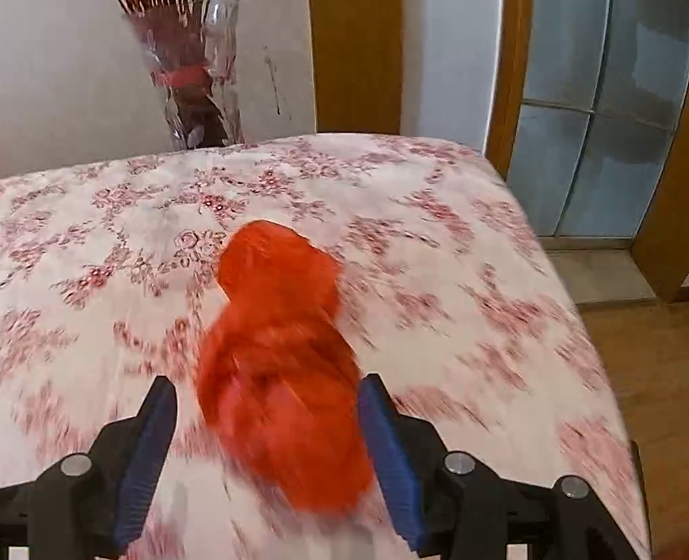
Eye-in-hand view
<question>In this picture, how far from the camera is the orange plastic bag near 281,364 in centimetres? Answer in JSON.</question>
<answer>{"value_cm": 14.8}</answer>
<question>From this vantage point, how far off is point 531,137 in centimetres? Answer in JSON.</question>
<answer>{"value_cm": 114.8}</answer>
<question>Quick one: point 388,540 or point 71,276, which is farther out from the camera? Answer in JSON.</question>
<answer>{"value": "point 71,276"}</answer>
